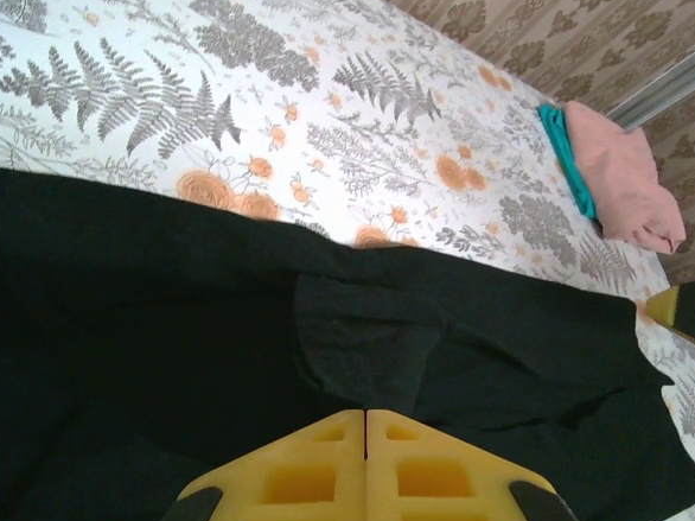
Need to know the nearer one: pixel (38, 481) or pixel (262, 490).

Pixel (262, 490).

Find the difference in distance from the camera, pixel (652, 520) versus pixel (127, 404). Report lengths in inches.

7.9 inches.

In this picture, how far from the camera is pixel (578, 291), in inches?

20.6 inches.

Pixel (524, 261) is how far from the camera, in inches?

20.6 inches.

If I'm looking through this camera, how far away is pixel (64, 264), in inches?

9.3 inches.

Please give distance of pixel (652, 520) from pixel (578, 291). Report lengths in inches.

9.2 inches.

